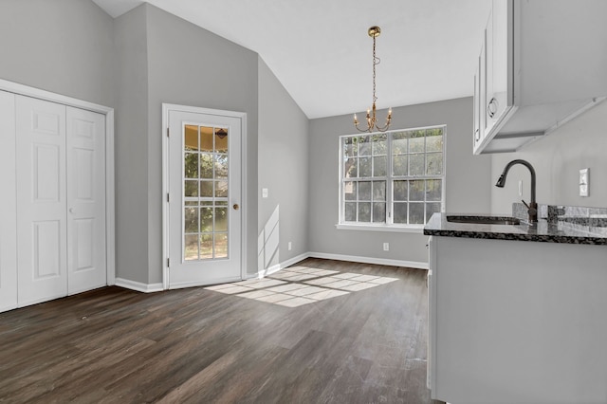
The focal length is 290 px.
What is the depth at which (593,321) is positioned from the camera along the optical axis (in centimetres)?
112

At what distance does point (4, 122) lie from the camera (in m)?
2.62

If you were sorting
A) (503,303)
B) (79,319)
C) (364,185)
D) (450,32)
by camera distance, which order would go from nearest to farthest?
1. (503,303)
2. (79,319)
3. (450,32)
4. (364,185)

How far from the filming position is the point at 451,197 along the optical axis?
13.4 ft

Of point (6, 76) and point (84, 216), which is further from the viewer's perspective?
point (84, 216)

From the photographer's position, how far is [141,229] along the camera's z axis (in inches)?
129

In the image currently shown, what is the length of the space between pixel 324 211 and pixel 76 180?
339 centimetres

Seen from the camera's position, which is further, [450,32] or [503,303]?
[450,32]

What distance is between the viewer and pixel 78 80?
3113 millimetres

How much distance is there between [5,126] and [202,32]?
2164 millimetres

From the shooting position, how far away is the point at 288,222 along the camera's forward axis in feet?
14.7

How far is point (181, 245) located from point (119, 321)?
1.04 m

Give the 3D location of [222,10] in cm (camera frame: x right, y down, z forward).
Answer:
(-87, -206, 313)

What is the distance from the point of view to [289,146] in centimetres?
446

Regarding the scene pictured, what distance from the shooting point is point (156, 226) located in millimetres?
3268

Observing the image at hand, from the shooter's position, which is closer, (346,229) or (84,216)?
(84,216)

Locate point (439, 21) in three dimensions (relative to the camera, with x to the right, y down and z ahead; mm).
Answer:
(1326, -1760, 2830)

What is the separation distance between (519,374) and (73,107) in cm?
425

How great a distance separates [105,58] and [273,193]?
2.53 m

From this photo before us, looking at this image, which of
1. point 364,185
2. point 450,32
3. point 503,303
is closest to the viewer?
point 503,303

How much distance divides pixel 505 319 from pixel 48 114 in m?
4.07

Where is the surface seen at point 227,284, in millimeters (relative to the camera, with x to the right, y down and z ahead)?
(-920, 989, 3500)

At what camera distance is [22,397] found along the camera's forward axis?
1.51m
